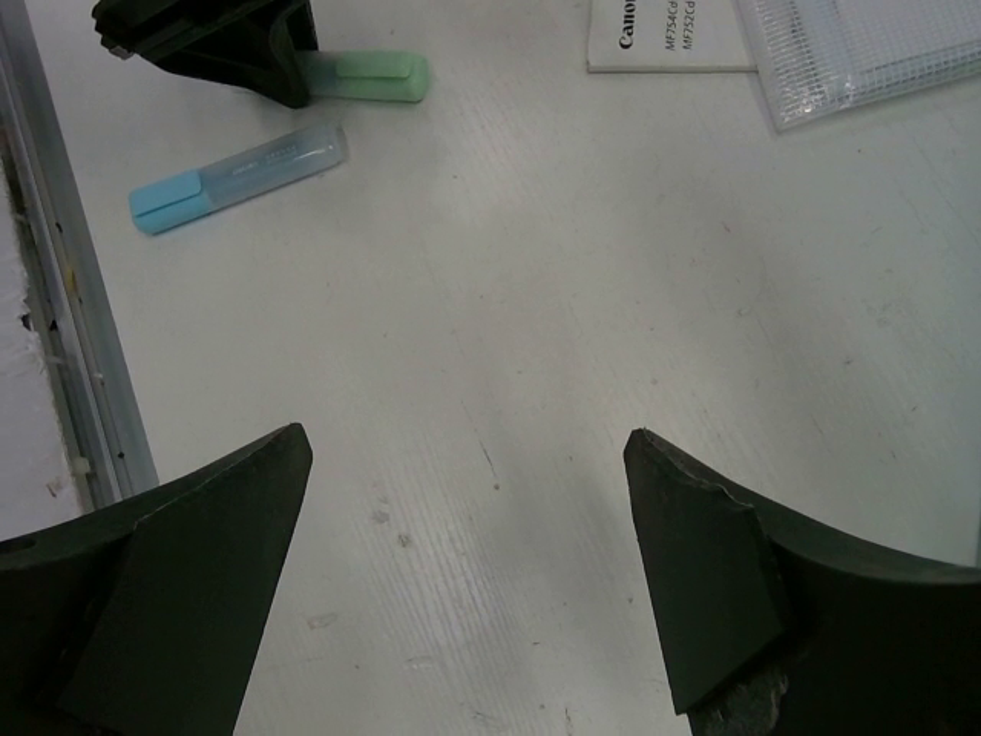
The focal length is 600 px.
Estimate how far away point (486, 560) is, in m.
0.261
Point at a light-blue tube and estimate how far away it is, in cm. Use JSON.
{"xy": [169, 203], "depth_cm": 30.8}
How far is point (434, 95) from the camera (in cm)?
31.1
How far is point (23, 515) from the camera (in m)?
0.301
